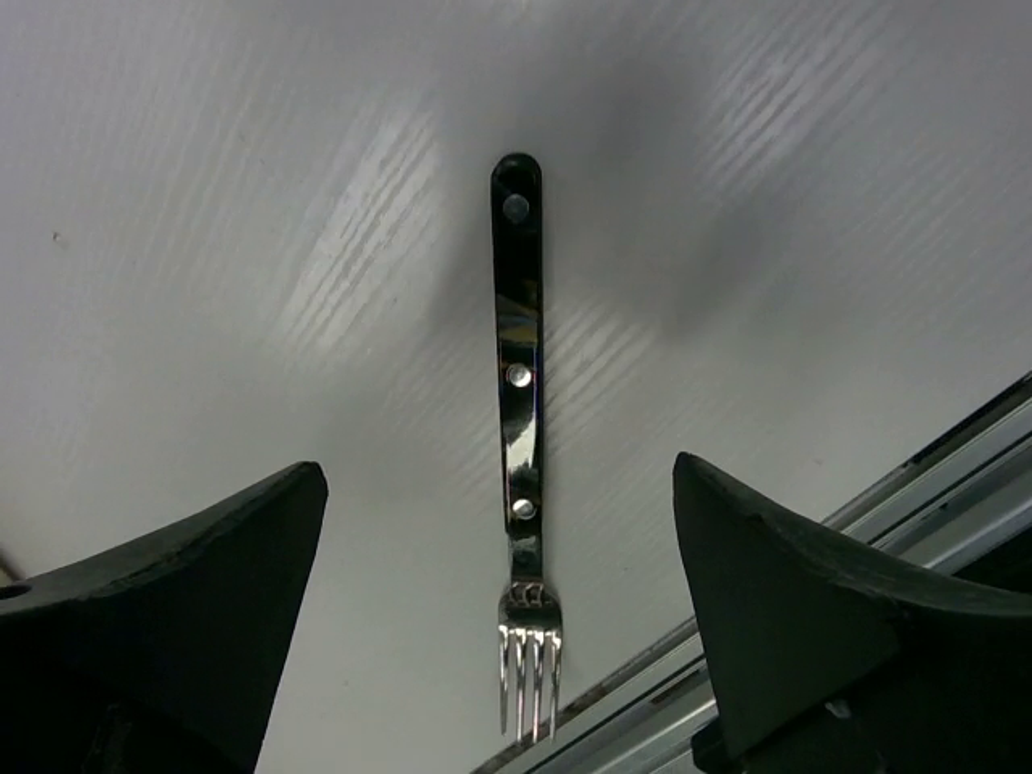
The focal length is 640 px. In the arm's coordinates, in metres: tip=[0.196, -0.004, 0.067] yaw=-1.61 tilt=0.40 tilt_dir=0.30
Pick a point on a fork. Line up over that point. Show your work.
Fork: pixel (528, 608)
Spot straight below the gripper: (518, 397)
Gap right in the image ≈ 0.001 m
Gap up in the image ≈ -0.094 m
Image right, in the arm's axes = (cos(yaw), sin(yaw)) = (cos(-1.61), sin(-1.61)) = (-0.039, -0.999)
Image up, in the arm's axes = (-sin(yaw), cos(yaw)) = (0.999, -0.039)
Move = gap right * image right + gap up * image up = 0.001 * (-0.039, -0.999) + (-0.094) * (0.999, -0.039) = (-0.094, 0.003) m
Goal = tip + move = (0.196, -0.004) + (-0.094, 0.003) = (0.102, -0.001) m
Distance to move = sqrt((-0.094)^2 + 0.003^2) = 0.094 m
Already lined up (within 0.02 m)? 0.094 >= 0.02, so no
